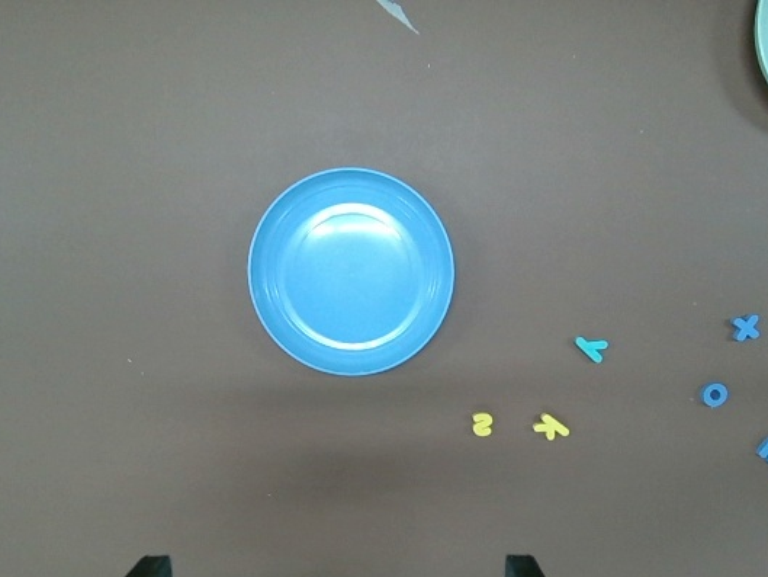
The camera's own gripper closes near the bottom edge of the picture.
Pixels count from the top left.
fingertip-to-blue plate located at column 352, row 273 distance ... 42 cm.
